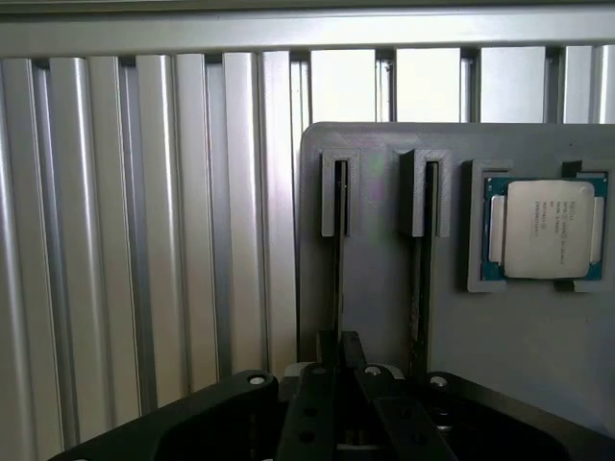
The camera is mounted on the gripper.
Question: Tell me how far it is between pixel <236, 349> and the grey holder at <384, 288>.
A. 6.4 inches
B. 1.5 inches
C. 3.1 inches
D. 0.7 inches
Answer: C

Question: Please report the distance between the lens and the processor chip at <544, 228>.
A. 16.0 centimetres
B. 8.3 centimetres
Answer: A

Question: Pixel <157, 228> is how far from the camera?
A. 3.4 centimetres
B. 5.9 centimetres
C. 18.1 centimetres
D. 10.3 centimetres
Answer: C

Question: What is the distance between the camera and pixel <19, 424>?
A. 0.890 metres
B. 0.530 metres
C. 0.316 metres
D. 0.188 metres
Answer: D

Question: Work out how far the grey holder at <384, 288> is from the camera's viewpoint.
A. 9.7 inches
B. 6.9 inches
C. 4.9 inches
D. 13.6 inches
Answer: B

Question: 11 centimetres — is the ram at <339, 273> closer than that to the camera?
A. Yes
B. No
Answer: B

